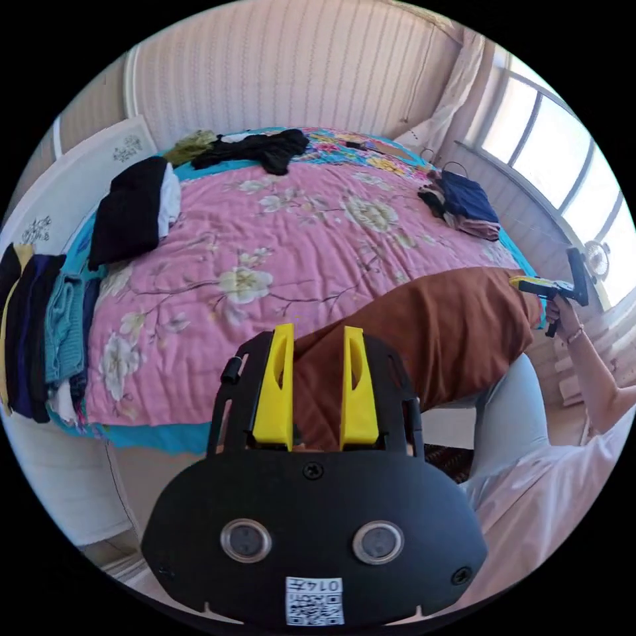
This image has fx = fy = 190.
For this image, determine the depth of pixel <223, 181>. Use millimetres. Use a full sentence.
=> The range from the camera to pixel <223, 181> is 447mm.
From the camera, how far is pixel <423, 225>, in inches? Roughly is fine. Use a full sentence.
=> The camera is separated from pixel <423, 225> by 18in.
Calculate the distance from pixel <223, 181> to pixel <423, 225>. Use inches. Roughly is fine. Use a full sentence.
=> From pixel <223, 181> to pixel <423, 225> it is 26in.
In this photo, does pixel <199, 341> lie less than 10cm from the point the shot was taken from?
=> No
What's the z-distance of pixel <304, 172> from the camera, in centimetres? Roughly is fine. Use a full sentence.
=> The estimated depth of pixel <304, 172> from the camera is 52cm.
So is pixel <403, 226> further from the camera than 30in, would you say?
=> No
